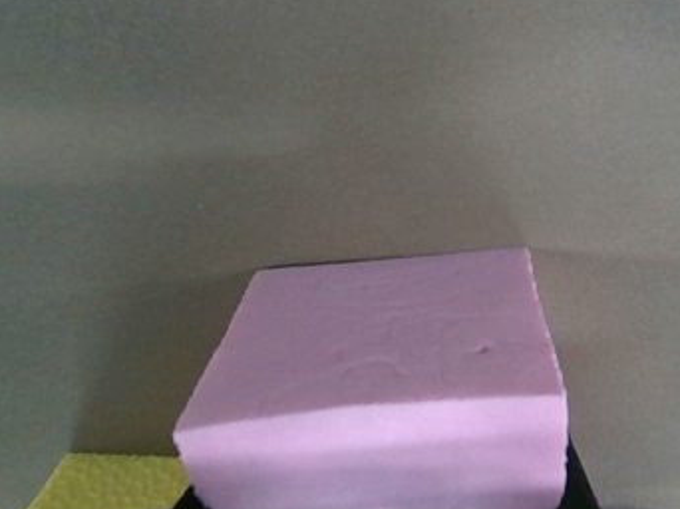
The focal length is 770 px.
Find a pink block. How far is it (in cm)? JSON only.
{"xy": [370, 436], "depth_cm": 11.7}
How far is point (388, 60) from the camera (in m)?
0.159
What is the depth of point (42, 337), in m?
0.184
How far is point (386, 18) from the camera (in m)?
0.156
